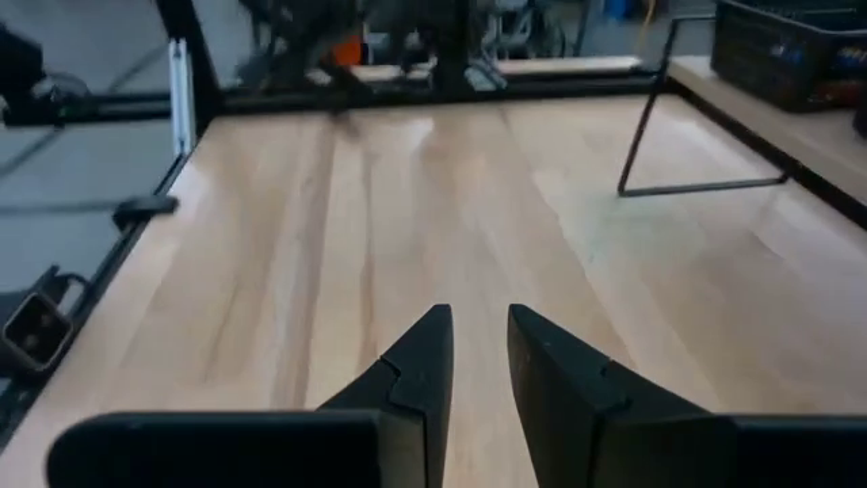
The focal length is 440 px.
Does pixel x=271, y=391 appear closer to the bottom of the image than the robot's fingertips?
yes

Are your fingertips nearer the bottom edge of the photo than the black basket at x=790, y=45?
yes

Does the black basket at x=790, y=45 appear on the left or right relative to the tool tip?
right

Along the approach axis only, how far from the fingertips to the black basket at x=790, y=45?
209 millimeters

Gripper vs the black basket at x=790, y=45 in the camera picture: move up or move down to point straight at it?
up

